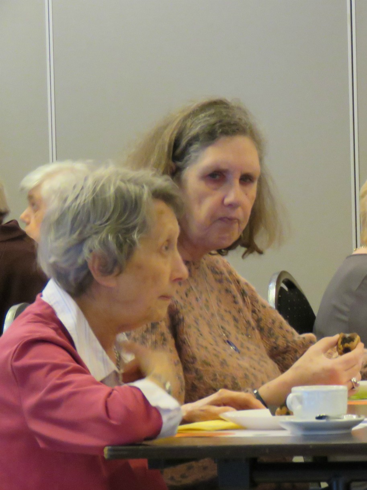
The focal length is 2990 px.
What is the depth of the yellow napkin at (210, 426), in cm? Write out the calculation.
Endpoints: (177, 431), (242, 426)
Real size ≈ 10.9 cm
Size in the image = √((242 − 177)² + (431 − 426)²) = 65 px
Distance = focal length × real size ÷ size in the image = 2990 × 10.9 ÷ 65 = 501.4 cm
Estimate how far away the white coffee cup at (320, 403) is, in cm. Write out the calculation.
Endpoints: (286, 401), (347, 400)
Real size ≈ 10.0 cm
Size in the image = √((347 − 286)² + (401 − 400)²) = 61 px
Distance = focal length × real size ÷ size in the image = 2990 × 10.0 ÷ 61 = 490.2 cm
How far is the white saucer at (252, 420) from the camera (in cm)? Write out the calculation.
Endpoints: (221, 416), (281, 416)
Real size ≈ 10.0 cm
Size in the image = 281 − 221 = 60 px
Distance = focal length × real size ÷ size in the image = 2990 × 10.0 ÷ 60 = 498.3 cm
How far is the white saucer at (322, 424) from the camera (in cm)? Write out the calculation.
Endpoints: (279, 421), (364, 420)
Real size ≈ 13.7 cm
Size in the image = √((364 − 279)² + (421 − 420)²) = 85 px
Distance = focal length × real size ÷ size in the image = 2990 × 13.7 ÷ 85 = 481.9 cm
